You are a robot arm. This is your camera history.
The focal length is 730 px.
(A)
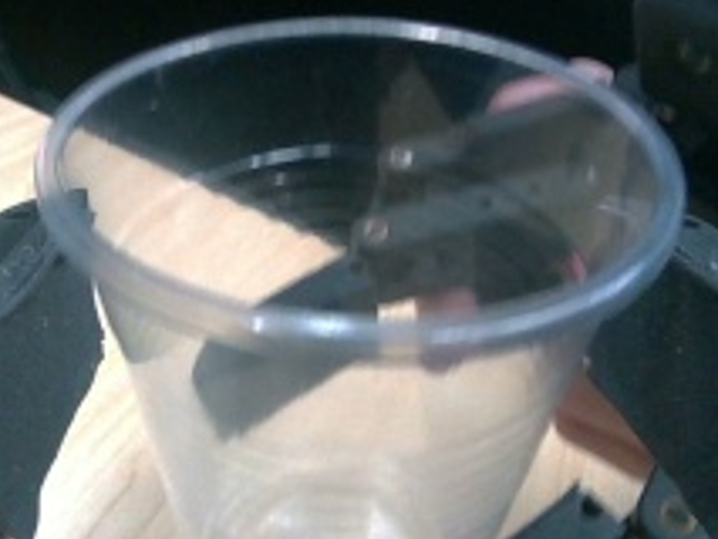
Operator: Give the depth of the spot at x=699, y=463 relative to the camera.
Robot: 88 mm
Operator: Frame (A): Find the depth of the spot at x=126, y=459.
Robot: 296 mm
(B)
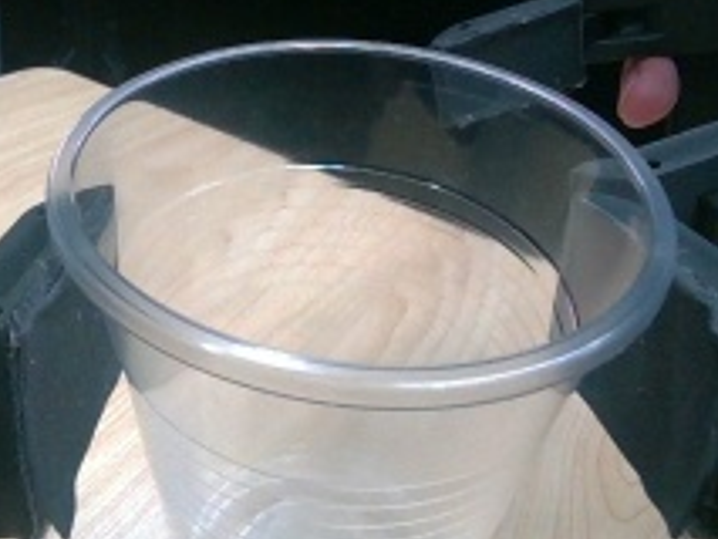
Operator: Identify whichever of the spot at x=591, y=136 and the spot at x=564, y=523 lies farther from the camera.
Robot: the spot at x=564, y=523
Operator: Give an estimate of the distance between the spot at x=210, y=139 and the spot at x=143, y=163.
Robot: 12 mm
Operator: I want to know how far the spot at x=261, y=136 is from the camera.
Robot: 110 mm
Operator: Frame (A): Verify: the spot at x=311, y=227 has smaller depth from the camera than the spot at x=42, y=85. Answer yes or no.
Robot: yes
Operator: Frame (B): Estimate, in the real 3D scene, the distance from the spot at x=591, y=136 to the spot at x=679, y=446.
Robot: 39 mm
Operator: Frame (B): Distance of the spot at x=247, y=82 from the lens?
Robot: 104 mm
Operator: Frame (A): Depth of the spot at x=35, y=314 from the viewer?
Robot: 78 mm
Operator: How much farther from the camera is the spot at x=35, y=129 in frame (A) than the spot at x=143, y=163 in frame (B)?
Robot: 394 mm
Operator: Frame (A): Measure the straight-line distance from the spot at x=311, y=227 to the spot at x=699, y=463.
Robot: 71 mm
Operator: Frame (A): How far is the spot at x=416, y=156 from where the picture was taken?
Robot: 128 mm
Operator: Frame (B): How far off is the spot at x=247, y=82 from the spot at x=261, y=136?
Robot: 9 mm
